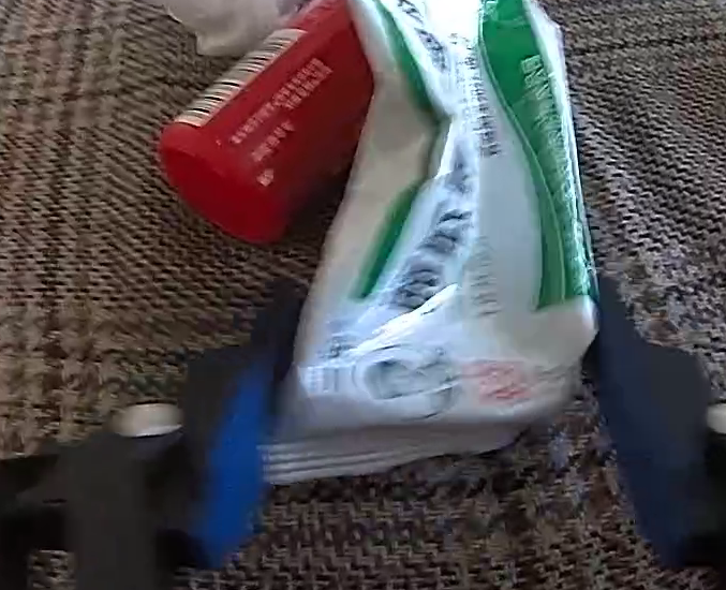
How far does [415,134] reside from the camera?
0.101 m

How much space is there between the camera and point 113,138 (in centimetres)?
15.6

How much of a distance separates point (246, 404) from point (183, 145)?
0.192ft

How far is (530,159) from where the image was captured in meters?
0.114

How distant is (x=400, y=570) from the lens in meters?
0.106

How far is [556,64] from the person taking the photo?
12.6 centimetres

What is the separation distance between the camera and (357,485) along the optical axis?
114mm

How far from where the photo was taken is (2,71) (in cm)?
17.1

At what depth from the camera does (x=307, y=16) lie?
5.38 inches

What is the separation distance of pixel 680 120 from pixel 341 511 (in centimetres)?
12.3

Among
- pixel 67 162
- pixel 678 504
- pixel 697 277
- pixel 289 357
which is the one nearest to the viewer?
pixel 678 504

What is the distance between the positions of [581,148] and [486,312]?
0.065 metres

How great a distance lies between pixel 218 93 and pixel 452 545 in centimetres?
9.6

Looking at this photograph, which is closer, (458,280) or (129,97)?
(458,280)

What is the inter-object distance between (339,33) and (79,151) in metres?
0.073

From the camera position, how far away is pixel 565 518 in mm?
109

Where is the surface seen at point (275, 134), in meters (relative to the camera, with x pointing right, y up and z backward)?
(-0.017, 0.030, -0.123)

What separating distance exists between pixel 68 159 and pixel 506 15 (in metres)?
0.111

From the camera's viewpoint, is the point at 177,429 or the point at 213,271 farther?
the point at 213,271

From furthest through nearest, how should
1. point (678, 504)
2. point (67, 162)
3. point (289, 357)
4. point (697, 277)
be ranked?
point (67, 162), point (697, 277), point (289, 357), point (678, 504)

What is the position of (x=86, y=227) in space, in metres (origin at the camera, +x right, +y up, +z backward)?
(-0.064, 0.012, -0.143)

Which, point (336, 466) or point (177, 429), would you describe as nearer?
point (177, 429)

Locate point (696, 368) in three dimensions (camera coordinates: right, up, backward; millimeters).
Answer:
(47, -13, -86)
